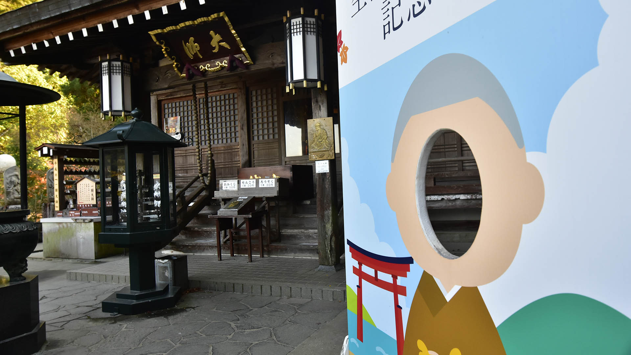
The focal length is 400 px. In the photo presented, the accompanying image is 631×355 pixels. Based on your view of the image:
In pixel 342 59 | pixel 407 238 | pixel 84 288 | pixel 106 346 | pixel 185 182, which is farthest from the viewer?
pixel 185 182

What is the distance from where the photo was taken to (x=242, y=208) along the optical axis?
24.8ft

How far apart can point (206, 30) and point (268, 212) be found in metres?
3.74

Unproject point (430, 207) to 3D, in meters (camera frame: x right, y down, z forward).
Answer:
(2.03, 0.54, 7.03)

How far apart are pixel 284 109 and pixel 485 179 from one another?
876 centimetres

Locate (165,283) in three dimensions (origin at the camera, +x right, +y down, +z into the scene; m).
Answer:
(-2.25, 1.60, 5.99)

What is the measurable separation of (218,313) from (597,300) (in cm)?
482

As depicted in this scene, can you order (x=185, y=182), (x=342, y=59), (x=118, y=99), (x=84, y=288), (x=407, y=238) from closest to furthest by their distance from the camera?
(x=407, y=238), (x=342, y=59), (x=84, y=288), (x=118, y=99), (x=185, y=182)

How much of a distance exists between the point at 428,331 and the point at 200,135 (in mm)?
9828

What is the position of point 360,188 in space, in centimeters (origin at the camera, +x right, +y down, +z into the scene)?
(28, 7, 251)

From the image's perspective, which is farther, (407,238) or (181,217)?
(181,217)

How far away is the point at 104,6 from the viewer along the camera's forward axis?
7.15m

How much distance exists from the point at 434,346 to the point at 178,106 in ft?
35.5

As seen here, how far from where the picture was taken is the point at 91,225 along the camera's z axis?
9.23 metres

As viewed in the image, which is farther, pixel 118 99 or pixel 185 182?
pixel 185 182

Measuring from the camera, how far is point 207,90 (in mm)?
9656

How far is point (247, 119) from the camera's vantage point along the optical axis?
1026 cm

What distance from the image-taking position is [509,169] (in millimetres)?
1408

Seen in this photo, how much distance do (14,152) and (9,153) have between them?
27 centimetres

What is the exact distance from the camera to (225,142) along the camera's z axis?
1073 centimetres

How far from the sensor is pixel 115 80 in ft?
29.0

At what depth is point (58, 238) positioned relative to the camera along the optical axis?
32.2 ft
